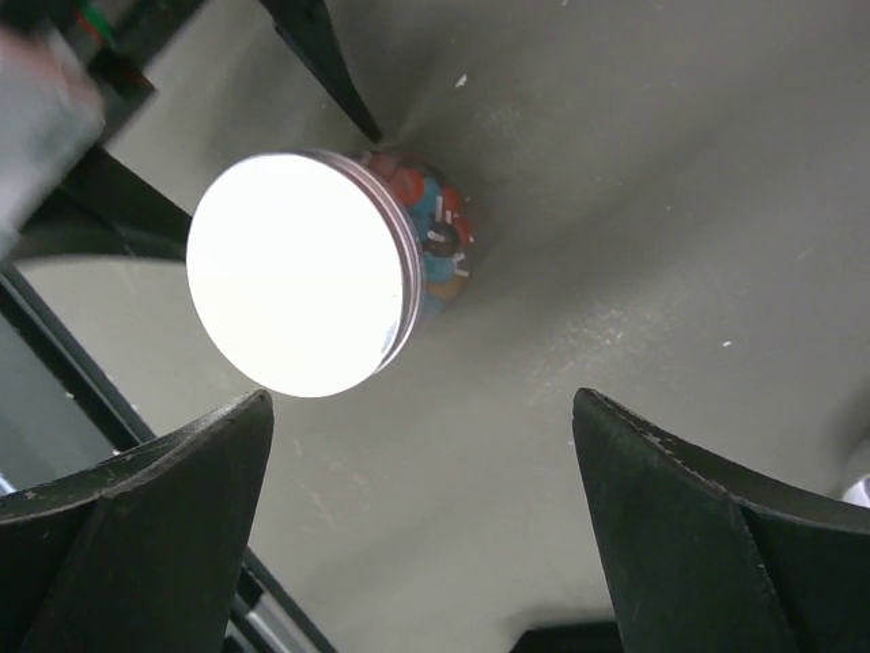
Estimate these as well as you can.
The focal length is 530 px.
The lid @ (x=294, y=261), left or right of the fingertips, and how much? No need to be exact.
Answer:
43 millimetres to the left
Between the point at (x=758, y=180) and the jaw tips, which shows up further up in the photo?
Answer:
the point at (x=758, y=180)
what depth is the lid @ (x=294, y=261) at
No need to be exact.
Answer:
176 millimetres
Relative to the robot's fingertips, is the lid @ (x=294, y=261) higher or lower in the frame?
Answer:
higher
